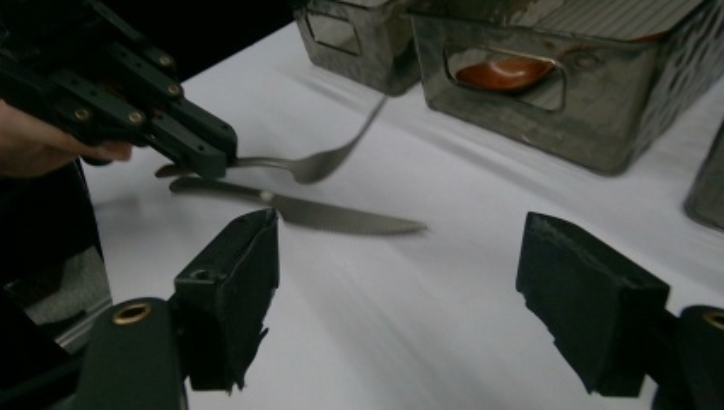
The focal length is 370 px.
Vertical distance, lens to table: 17.0 cm
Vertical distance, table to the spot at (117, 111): 10.8 cm
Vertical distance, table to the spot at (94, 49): 12.8 cm
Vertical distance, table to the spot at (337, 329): 0.0 cm
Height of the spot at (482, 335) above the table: 0.0 cm
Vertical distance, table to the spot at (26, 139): 10.5 cm
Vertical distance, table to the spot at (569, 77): 5.6 cm
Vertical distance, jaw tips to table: 8.5 cm
